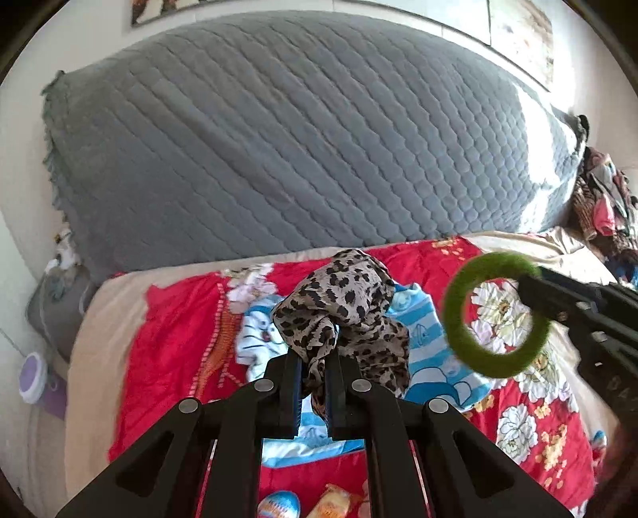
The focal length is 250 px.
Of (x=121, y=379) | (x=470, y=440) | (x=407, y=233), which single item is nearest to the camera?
(x=470, y=440)

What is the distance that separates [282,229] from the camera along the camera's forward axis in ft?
1.809

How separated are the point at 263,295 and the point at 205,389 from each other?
210 millimetres

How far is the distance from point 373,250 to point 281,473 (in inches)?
18.92

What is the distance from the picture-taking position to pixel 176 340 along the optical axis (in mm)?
366

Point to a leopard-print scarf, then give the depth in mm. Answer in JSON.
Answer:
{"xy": [347, 311], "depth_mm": 97}

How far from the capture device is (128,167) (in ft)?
1.251

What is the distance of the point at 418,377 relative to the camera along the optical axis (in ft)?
1.087

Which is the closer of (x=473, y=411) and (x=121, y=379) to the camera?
(x=473, y=411)

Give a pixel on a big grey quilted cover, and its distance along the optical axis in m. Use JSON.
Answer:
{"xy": [299, 140], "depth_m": 0.449}

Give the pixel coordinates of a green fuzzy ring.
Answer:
(455, 327)

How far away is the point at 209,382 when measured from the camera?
32.4 cm

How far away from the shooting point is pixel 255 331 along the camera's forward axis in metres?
0.354

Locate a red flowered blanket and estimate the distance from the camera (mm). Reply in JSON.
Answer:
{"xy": [172, 319], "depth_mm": 397}

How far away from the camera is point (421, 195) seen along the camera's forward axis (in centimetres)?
56.8

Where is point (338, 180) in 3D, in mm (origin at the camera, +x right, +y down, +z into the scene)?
(52, -204, 513)

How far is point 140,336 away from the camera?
365 millimetres

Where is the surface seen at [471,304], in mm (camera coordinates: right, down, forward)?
(309, 61, 412)

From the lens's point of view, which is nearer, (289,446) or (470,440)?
(470,440)

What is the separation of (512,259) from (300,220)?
19.03 inches

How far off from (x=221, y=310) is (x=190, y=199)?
0.251 m
